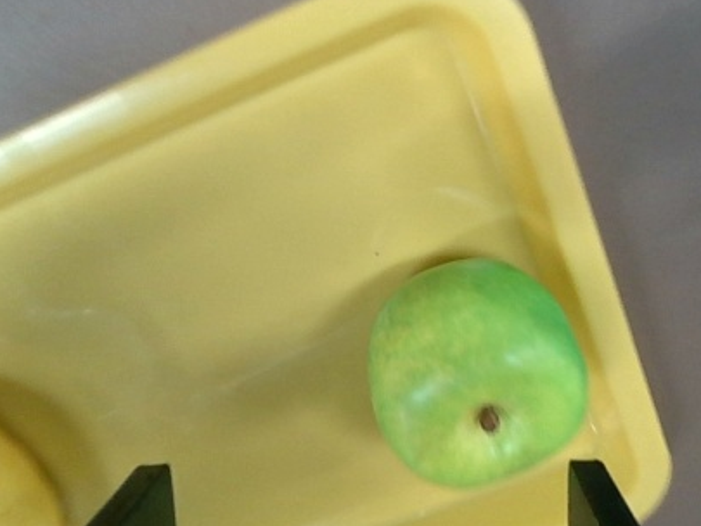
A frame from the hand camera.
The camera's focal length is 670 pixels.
| which farther the spot at pixel (281,457) or the small round green apple near (478,372) | The spot at pixel (281,457). |
| the spot at pixel (180,485) to the small round green apple near (478,372) dist | 176 mm. |
| the spot at pixel (603,293) distance from lens | 247 mm. |
